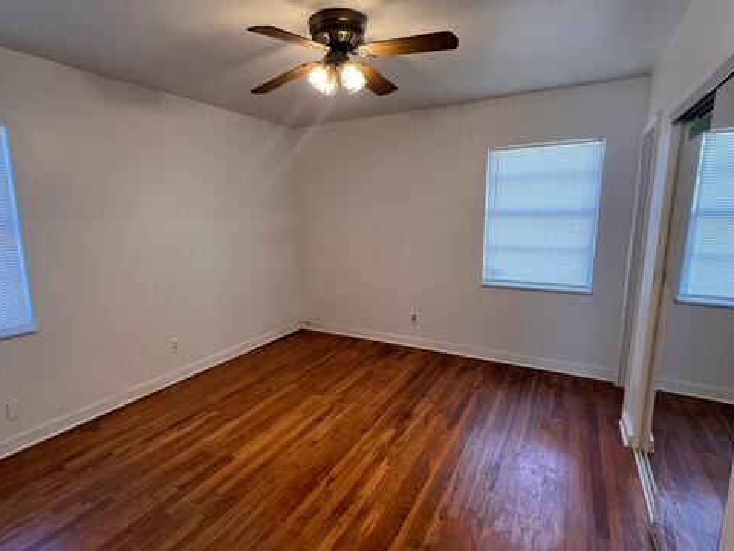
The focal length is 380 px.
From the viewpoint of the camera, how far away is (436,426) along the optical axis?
2801 mm

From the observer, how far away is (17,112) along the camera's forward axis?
87.3 inches

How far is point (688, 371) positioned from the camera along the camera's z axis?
1.88m

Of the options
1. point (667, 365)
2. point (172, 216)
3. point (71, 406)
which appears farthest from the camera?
point (172, 216)

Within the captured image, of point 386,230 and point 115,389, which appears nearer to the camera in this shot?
point 115,389

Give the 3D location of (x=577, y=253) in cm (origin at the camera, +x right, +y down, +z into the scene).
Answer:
(186, -20, 361)

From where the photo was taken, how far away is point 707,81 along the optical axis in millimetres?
1683

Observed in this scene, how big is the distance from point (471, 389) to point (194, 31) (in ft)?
10.7

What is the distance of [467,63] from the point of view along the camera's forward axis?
108 inches

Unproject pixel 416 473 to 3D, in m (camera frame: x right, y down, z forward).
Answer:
(0.28, 1.16, 2.29)

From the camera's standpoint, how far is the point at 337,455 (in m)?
2.43

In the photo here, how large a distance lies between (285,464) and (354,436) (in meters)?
0.52

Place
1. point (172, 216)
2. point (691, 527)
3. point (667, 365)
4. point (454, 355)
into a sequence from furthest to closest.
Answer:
point (454, 355) → point (172, 216) → point (667, 365) → point (691, 527)

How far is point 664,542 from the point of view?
1819 mm

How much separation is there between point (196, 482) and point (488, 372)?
2.68 m

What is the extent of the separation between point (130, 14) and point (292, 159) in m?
2.84

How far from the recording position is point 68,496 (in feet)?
6.44

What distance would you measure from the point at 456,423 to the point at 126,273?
2.79m

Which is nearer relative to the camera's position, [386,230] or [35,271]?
[35,271]

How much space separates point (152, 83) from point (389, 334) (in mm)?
3366

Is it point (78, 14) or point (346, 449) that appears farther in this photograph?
point (346, 449)

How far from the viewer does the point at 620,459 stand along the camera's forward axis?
2475mm

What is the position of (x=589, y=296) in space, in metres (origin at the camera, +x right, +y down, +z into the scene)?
(1.94, 0.18, 3.57)
